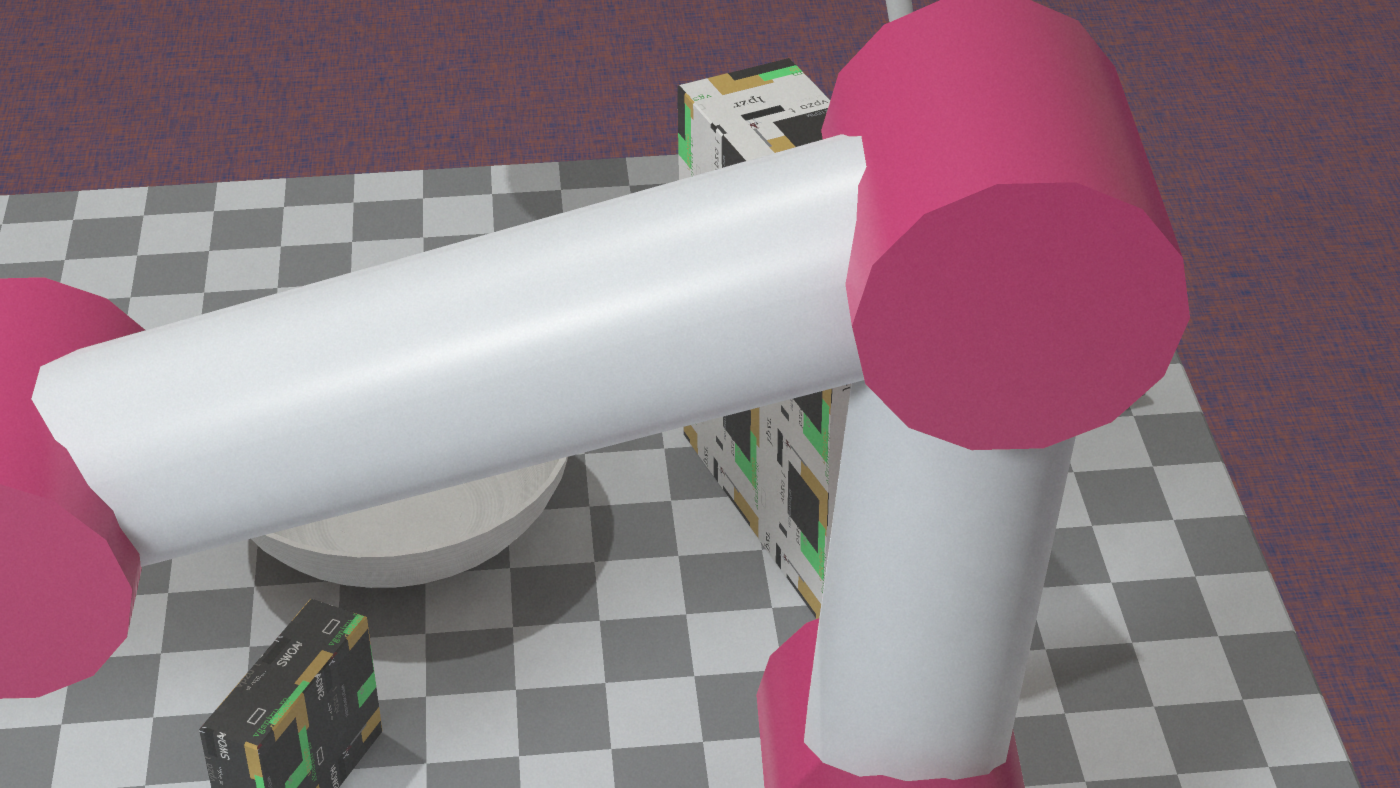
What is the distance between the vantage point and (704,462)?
1.173 meters

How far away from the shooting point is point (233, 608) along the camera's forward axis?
1096 millimetres

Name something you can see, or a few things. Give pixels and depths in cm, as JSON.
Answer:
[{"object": "box", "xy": [299, 708], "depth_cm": 95.3}]

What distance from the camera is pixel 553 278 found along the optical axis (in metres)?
0.690

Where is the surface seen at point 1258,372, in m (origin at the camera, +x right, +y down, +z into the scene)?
(0.606, -0.023, 2.516)

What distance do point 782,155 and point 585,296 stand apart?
74mm

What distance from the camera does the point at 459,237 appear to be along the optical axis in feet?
4.377

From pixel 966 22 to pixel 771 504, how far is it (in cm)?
43.9

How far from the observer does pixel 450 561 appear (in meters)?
1.056

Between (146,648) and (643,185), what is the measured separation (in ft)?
1.460

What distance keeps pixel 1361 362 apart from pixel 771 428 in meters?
1.612

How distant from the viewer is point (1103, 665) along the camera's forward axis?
3.480 ft

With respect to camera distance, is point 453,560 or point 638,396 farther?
point 453,560

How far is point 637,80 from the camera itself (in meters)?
3.006

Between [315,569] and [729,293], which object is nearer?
[729,293]

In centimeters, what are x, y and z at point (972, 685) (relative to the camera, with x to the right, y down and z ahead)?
(9.0, 9.7, 76.9)

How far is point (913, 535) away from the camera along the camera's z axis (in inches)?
28.74

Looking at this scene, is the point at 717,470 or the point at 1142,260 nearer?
the point at 1142,260
